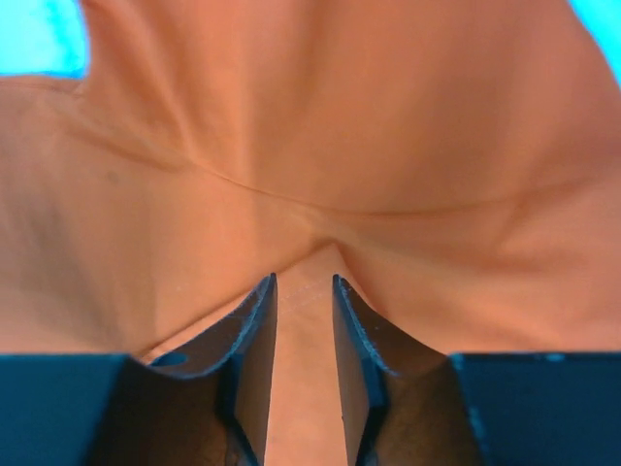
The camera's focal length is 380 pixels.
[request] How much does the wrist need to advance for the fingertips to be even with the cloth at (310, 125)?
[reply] 0.053 meters.
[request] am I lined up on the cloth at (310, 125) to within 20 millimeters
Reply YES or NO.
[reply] NO.
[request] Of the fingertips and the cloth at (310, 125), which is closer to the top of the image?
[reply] The cloth at (310, 125).
